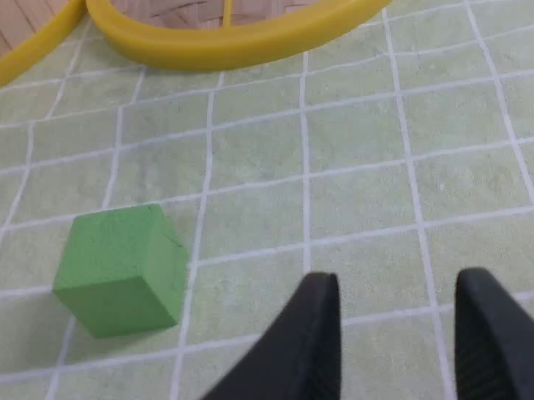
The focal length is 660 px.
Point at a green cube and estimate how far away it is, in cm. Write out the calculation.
Location: (118, 268)
Endpoints: (53, 282), (187, 262)
Size in pixels = √((187 - 53)² + (282 - 262)²) = 135 px
True size ≈ 4.8 cm
Distance = focal length · true size / size in pixels = 660 · 4.8 / 135 = 23.5 cm
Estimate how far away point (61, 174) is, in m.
0.308
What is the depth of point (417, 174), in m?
0.269
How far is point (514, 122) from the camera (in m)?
0.280
